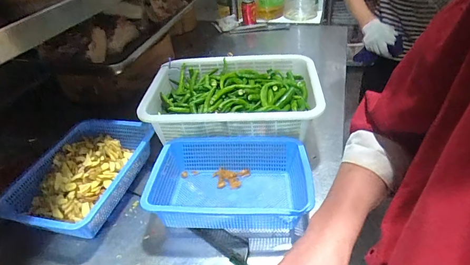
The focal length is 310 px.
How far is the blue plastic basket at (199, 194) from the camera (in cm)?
65.3
